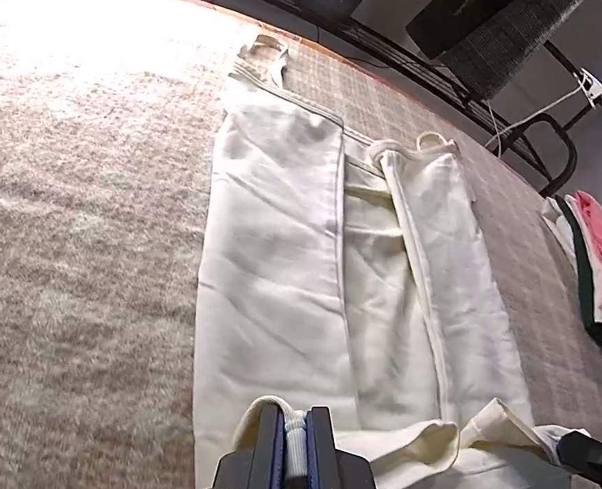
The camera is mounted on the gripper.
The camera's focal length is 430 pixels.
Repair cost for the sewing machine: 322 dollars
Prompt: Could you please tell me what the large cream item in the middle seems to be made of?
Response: Woven fabric

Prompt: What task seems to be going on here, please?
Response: Folding a cloth item

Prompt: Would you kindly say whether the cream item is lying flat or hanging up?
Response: Lying flat

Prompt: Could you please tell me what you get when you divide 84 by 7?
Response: Dividing 84 by 7 gives 12.

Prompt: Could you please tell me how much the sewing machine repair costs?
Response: The sewing machine repair costs 322 dollars.

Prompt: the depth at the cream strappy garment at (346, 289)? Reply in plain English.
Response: I'd say 224 mm.

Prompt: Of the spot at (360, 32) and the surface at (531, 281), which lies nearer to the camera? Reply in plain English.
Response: Closer: the surface at (531, 281)

